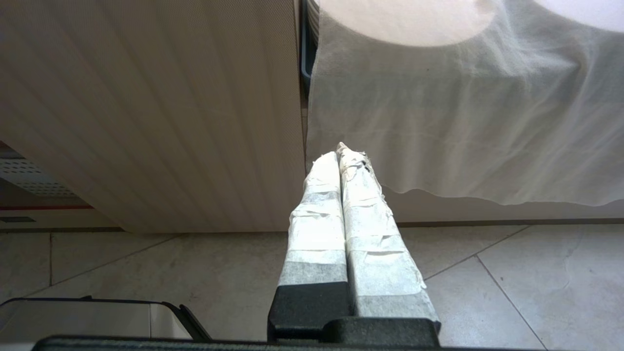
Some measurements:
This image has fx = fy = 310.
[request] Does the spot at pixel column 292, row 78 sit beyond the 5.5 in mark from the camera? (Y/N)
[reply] Y
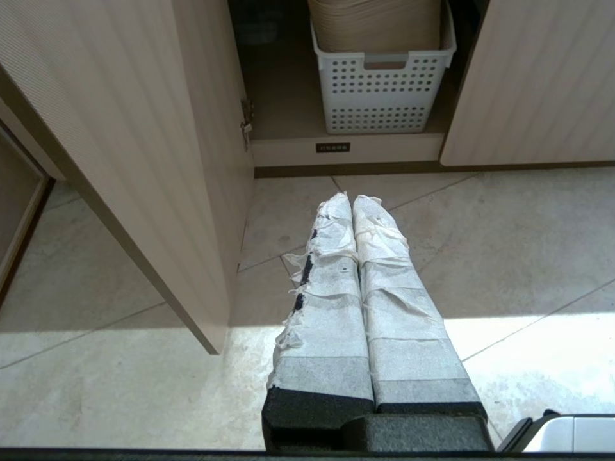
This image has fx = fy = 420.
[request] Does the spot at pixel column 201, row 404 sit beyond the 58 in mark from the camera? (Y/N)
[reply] N
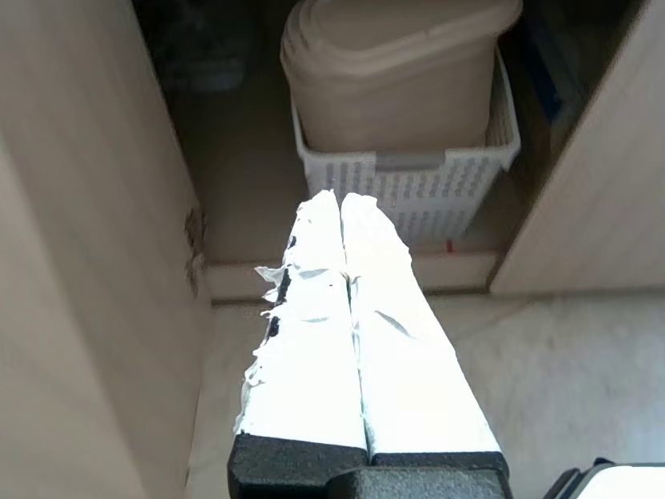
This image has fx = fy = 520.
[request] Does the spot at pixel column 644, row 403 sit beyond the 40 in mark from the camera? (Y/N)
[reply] N
